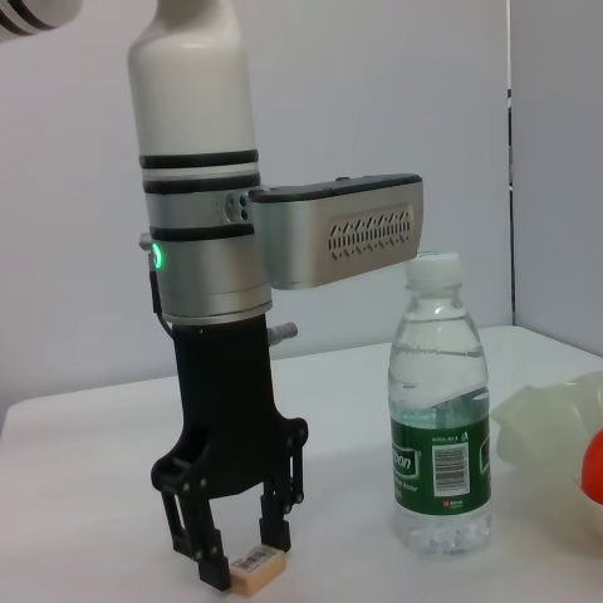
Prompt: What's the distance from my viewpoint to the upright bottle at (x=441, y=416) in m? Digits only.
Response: 0.429

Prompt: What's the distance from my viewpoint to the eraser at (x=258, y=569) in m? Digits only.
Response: 0.430

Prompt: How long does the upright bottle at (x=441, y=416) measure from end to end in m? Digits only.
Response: 0.180

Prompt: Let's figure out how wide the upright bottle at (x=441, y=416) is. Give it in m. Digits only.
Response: 0.059

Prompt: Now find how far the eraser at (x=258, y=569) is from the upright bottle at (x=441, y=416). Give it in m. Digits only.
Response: 0.134

